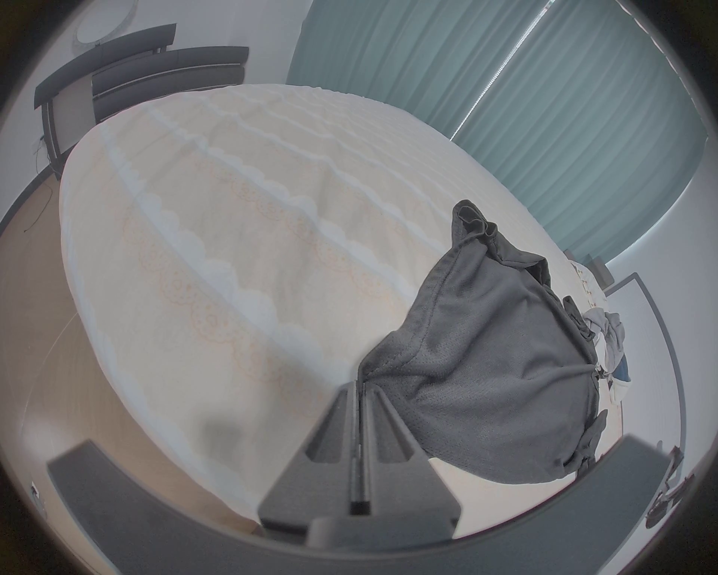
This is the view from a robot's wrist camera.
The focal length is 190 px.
The surface at (332, 394) is how far from the camera? Tell me briefly. Answer: Depth: 8.5 centimeters.
What depth would a depth sensor at the camera report for the surface at (494, 383)? Tell me briefly. Answer: It's 11.1 centimeters away.
i need the depth for the surface at (485, 428)
Tell me briefly. Answer: 9.6 centimeters from the camera.
does the surface at (533, 277) exceed 58 centimeters in distance from the camera
True or false? Answer: false
What is the distance between the camera and the surface at (226, 312)? Tell me briefly. Answer: 8.3 centimeters, roughly.
From the camera, how far is the surface at (459, 442)? Tell me briefly. Answer: Approximately 8.7 centimeters.
Estimate how far from the lens the surface at (335, 117) is. Tell me briefly. Answer: It's 28.4 centimeters away.
